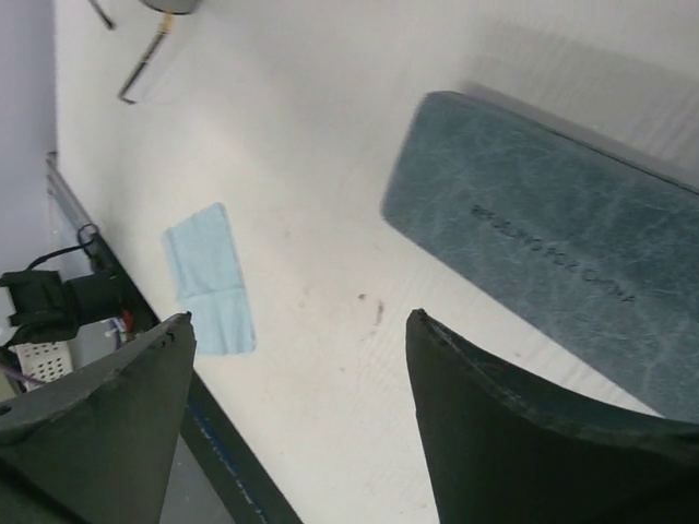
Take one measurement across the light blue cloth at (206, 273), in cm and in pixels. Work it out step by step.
Physical size ≈ 13.5 cm
Edge pixels: (192, 216), (227, 354)
Size in the image = √((227 - 192)² + (354 - 216)²) = 142 px
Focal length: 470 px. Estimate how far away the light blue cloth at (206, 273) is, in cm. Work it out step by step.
Distance from the camera = focal length · physical size / size in the image = 470 · 13.5 / 142 = 44.7 cm
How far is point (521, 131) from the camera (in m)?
0.17
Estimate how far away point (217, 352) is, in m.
0.46
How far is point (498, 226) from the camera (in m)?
0.18
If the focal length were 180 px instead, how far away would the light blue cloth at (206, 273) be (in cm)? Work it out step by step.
Distance from the camera = focal length · physical size / size in the image = 180 · 13.5 / 142 = 17.1 cm
